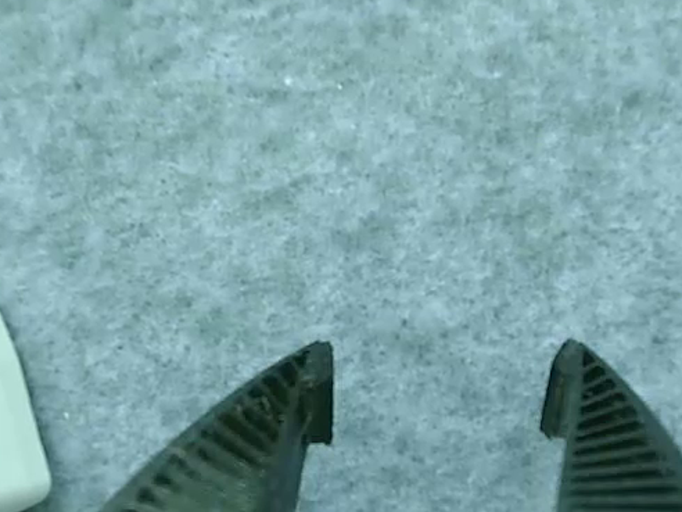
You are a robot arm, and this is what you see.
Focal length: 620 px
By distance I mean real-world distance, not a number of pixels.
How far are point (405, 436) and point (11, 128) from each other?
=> About 0.119m, straight-line.
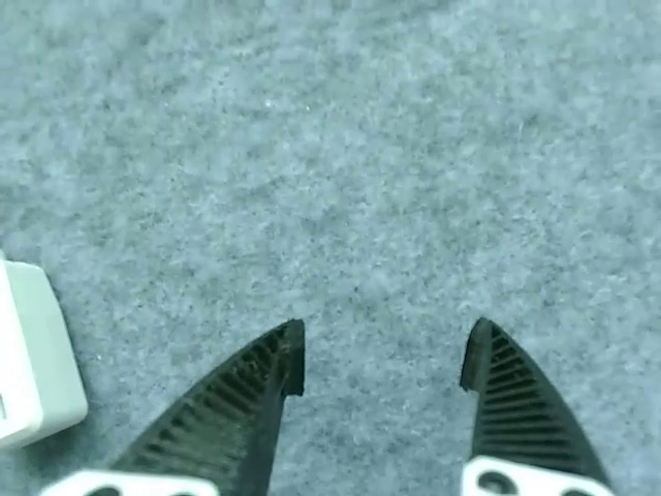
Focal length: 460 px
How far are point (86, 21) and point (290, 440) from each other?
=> About 0.145m, straight-line.
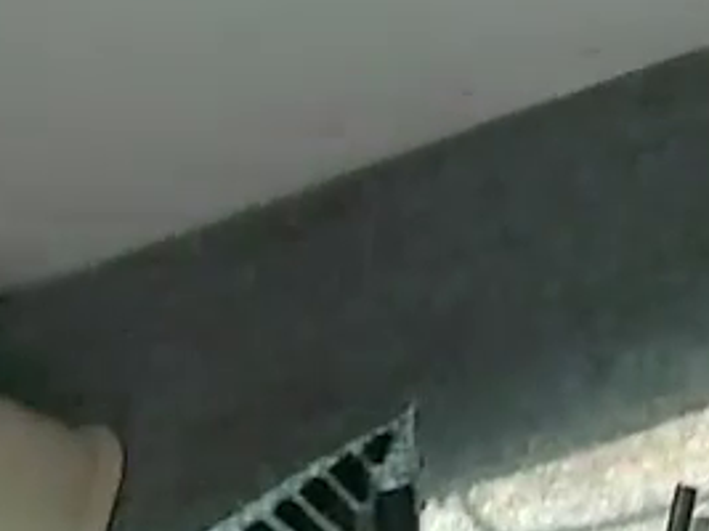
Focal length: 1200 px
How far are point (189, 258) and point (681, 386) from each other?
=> About 0.192m, straight-line.
